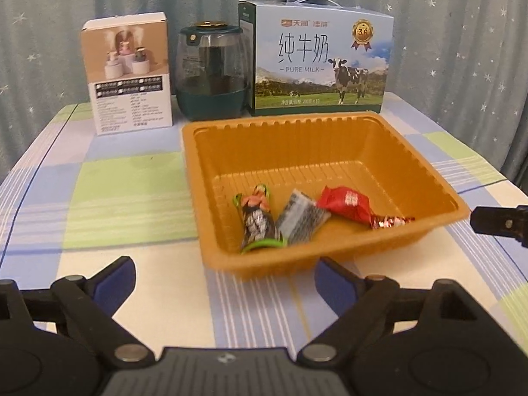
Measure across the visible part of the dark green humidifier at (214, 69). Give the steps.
Physical span: about 11.3 cm
Opposite edges: (176, 72), (247, 68)
Apparent span = sqrt((247 - 176)^2 + (72 - 68)^2) = 71 px
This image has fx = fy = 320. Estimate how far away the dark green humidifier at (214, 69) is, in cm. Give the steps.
Distance = focal length * physical span / apparent span = 320 * 11.3 / 71 = 50.9 cm
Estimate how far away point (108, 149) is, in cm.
47.3
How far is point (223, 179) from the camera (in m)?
0.40
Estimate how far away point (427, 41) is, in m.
0.70
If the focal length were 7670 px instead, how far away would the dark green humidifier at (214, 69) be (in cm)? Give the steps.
Distance = focal length * physical span / apparent span = 7670 * 11.3 / 71 = 1220.7 cm
